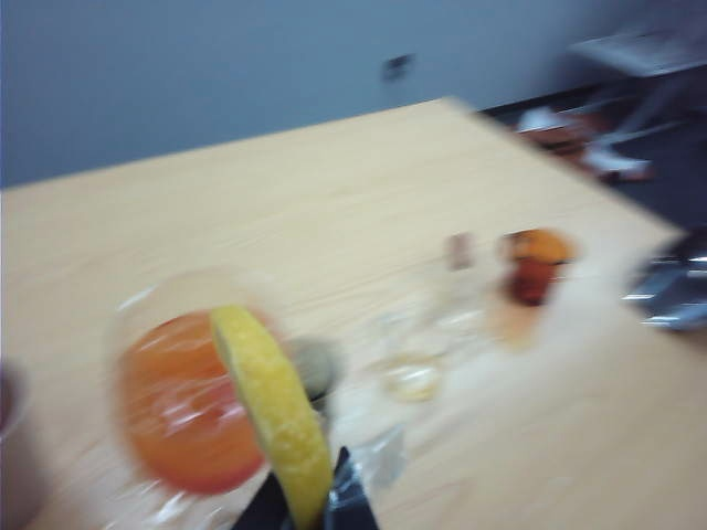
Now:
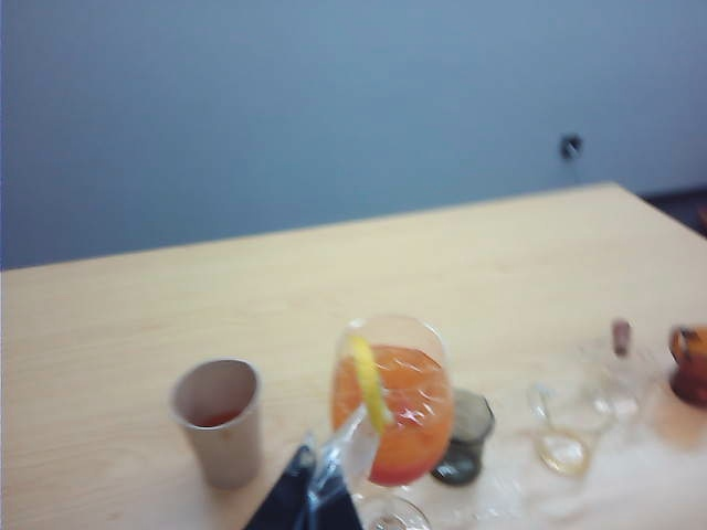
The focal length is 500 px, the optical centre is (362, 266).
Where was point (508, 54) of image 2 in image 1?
out of view
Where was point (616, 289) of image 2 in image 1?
[450, 203]
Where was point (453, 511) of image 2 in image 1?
hidden
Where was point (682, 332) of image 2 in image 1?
[514, 238]
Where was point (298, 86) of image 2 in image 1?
out of view
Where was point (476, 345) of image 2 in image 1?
[316, 280]
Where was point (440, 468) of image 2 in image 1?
hidden
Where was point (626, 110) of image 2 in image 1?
[444, 27]
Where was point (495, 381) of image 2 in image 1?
[339, 317]
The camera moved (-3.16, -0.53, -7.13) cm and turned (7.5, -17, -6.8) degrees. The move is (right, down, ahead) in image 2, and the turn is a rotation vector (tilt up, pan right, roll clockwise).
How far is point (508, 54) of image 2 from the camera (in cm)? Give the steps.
In image 1: out of view, so can't triangulate
Estimated depth ~ 189.2 cm
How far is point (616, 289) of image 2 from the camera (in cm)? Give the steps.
In image 1: (450, 203)
Lens distortion: small
Corrected for the turn = (450, 203) rotated by (-7.5, 17, 6.8) degrees = (619, 287)
Disparity in x = 619 - 616 = 3 px, too small to triangulate
Estimated depth ~ 67.4 cm
